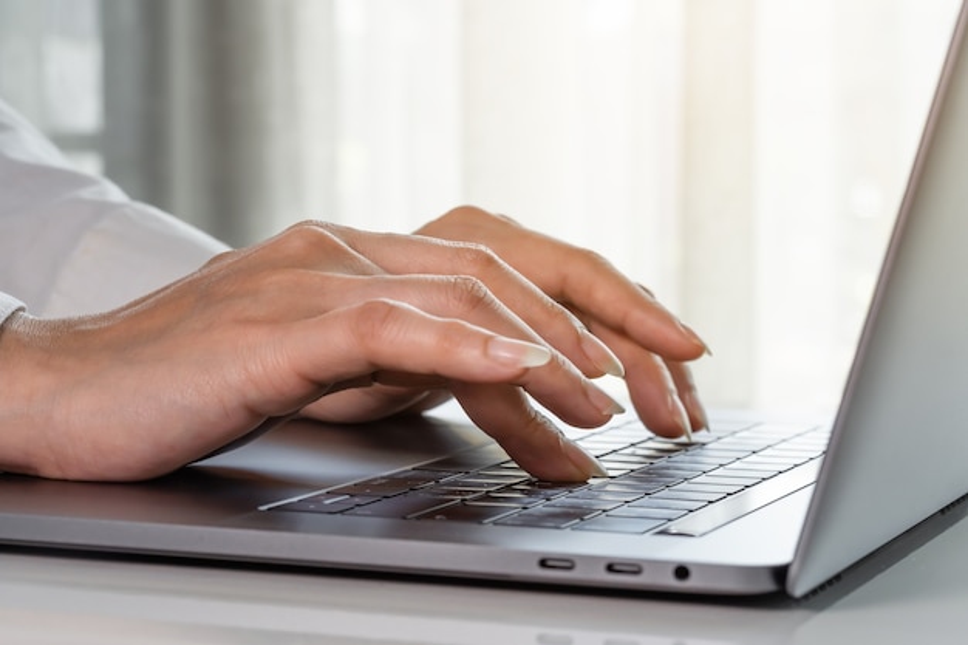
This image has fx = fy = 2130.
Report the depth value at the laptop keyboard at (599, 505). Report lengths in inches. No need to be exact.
about 22 inches

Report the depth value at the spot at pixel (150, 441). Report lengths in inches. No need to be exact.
about 24 inches

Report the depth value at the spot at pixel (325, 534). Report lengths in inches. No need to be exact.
about 21 inches

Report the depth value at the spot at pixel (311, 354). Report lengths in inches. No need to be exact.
about 23 inches

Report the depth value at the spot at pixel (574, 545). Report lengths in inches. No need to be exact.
about 20 inches

